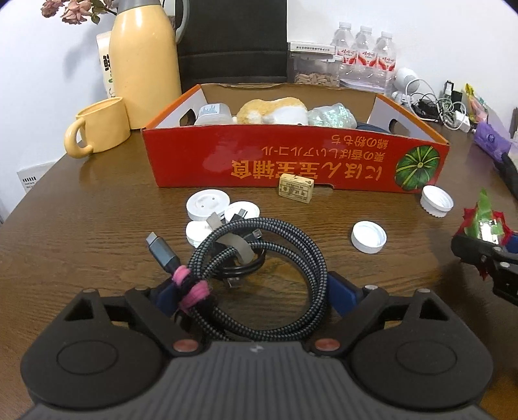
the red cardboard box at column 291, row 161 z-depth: 22.4 cm
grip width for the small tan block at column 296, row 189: 3.3 cm
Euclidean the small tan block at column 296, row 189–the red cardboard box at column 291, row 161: 2.7 cm
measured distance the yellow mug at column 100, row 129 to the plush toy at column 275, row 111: 29.0 cm
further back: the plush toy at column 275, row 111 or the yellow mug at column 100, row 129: the yellow mug
